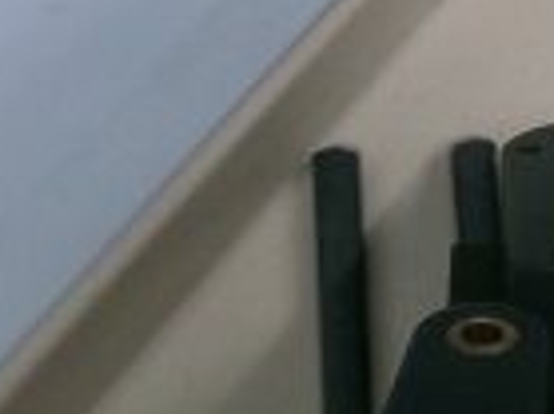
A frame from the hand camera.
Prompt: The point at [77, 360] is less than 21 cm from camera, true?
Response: Yes.

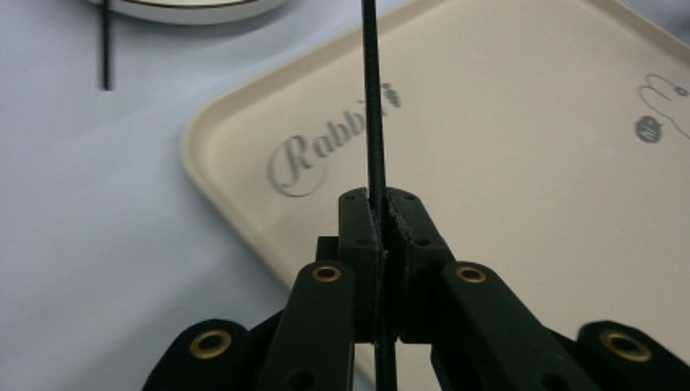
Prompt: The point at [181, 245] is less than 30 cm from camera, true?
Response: Yes.

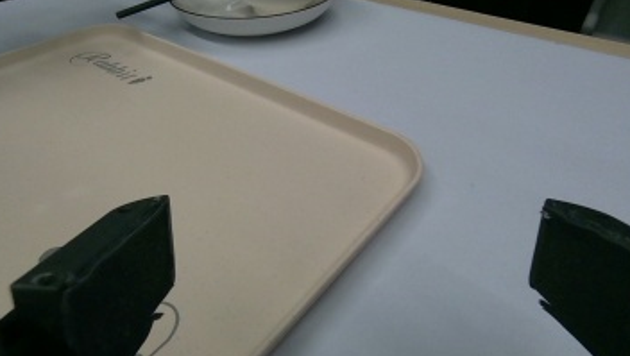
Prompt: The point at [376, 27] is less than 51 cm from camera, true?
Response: Yes.

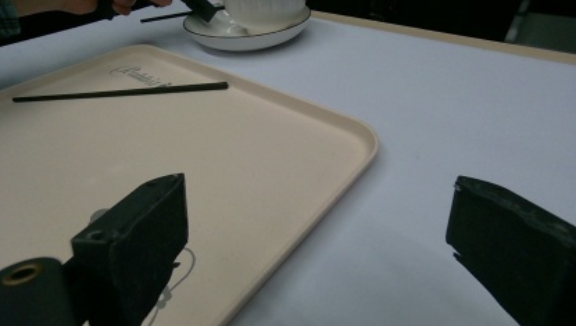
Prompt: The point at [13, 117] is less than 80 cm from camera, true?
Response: Yes.

